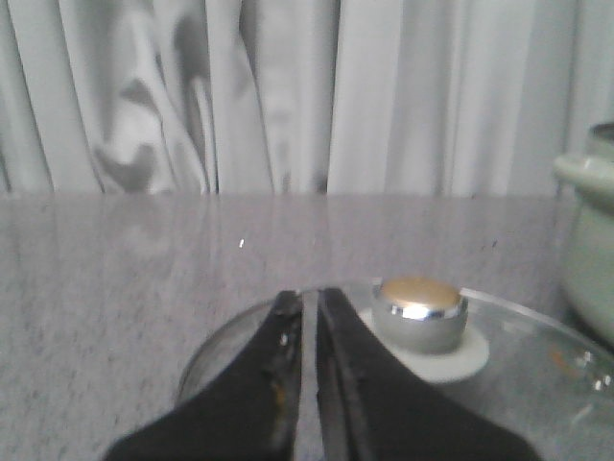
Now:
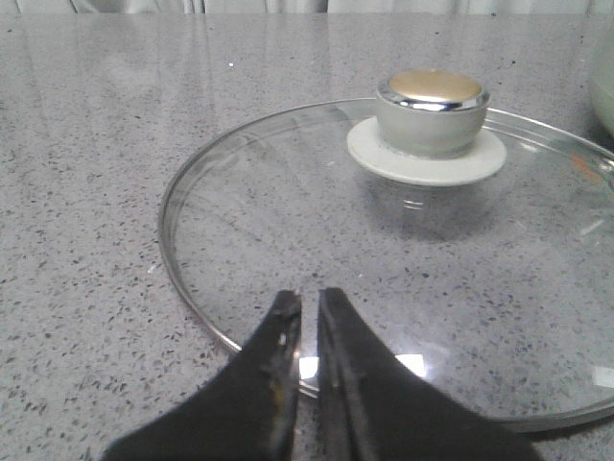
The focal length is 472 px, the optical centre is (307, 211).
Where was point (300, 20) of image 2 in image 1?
[303, 200]
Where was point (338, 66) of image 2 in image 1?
[337, 245]
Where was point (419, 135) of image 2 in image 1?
[411, 334]
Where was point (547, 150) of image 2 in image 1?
[531, 336]
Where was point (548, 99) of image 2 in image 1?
[528, 282]
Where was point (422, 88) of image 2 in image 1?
[410, 295]
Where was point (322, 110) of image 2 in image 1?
hidden
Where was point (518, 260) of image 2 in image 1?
hidden
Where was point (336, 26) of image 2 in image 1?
[335, 206]
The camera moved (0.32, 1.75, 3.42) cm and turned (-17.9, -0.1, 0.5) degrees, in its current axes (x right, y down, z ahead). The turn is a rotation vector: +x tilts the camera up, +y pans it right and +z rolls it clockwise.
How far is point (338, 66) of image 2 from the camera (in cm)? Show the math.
Same point in image 1: (337, 245)
Lens distortion: small
Without the rotation = (337, 245) rotated by (17.9, 0.1, -0.5) degrees = (338, 95)
Parallax in y = 95 - 66 = 29 px
Pixels from centre = 95 - 211 = -116 px
Depth = (focal length * move down - pixels from centre * move ahead) / parallax = (472 * 1.75 - (-116) * 3.42) / 29 = (826 - (-396.72)) / 29 = 1222.72 / 29 = 42.2 cm
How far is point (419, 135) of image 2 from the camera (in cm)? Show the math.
Same point in image 1: (411, 334)
Lens distortion: small
Without the rotation = (411, 334) rotated by (17.9, 0.1, -0.5) degrees = (409, 183)
Parallax in y = 183 - 135 = 48 px
Pixels from centre = 183 - 211 = -28 px
Depth = (focal length * move down - pixels from centre * move ahead) / parallax = (472 * 1.75 - (-28) * 3.42) / 48 = (826 - (-95.76)) / 48 = 921.76 / 48 = 19.2 cm
